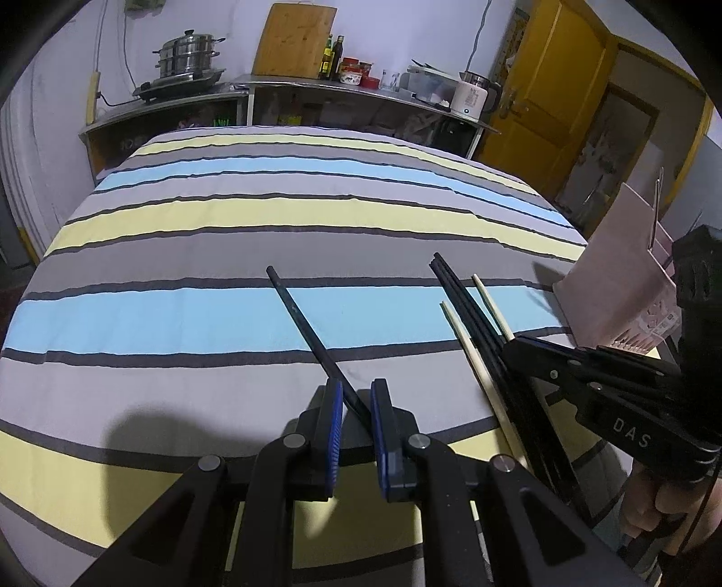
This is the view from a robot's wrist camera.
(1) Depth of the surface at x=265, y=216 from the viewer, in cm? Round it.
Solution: 20 cm.
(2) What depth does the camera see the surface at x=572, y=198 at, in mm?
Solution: 2515 mm.
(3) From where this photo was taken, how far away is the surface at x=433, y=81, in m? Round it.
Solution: 0.95 m.
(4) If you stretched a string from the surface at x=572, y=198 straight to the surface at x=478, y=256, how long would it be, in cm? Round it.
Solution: 379 cm.
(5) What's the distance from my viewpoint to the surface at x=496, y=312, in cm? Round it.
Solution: 18 cm.
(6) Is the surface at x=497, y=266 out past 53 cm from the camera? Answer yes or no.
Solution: No.
